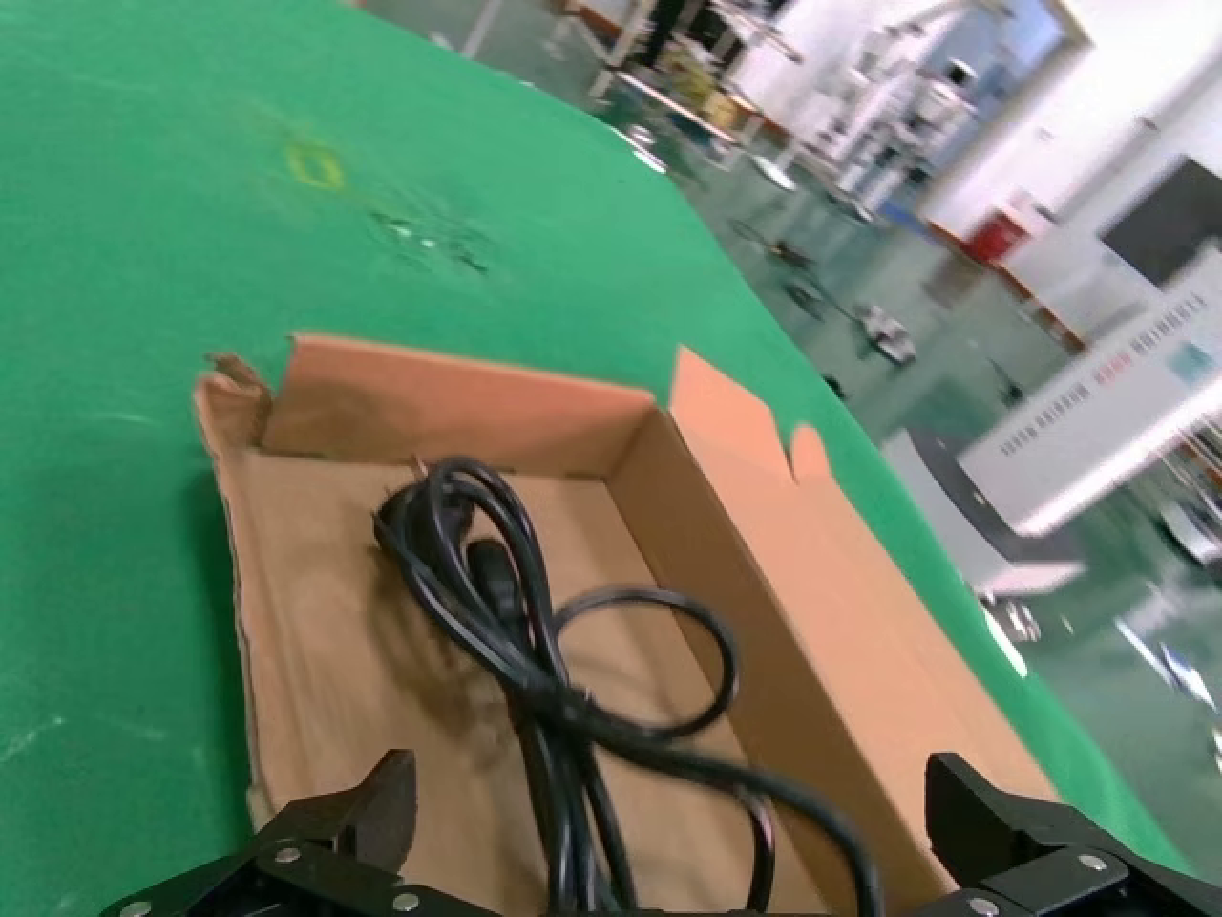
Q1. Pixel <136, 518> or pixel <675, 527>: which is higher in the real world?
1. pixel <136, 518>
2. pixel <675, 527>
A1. 2. pixel <675, 527>

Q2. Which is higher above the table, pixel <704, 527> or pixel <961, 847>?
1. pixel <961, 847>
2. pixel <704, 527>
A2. 1. pixel <961, 847>

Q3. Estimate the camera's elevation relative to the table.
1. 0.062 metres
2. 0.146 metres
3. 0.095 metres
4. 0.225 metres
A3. 4. 0.225 metres

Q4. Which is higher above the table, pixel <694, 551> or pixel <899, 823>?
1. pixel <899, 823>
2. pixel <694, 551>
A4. 1. pixel <899, 823>

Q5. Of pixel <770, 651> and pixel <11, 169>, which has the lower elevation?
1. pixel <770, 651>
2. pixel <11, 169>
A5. 2. pixel <11, 169>

